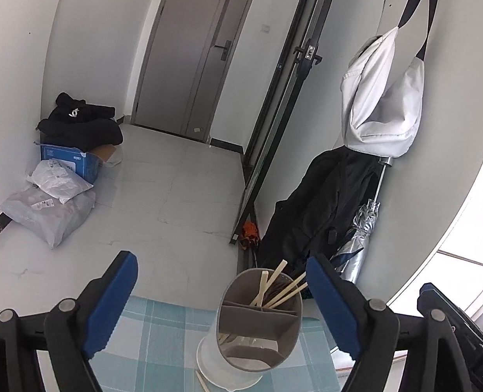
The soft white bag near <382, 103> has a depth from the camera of 445 mm.
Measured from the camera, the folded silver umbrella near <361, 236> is 479 mm away.
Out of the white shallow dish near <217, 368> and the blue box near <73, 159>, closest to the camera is the white shallow dish.
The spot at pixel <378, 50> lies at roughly 363 mm from the camera.
